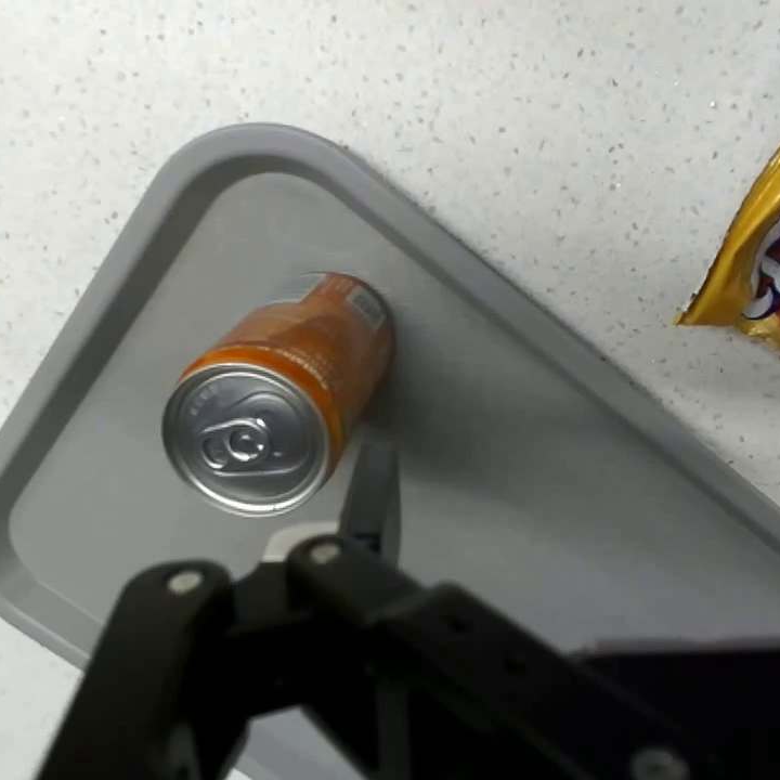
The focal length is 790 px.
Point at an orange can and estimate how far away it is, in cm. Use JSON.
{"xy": [270, 397], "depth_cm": 23.3}
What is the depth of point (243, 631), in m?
0.11
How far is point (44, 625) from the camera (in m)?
0.40
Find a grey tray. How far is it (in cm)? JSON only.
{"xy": [579, 512], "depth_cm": 35.0}
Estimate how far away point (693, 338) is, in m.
0.32
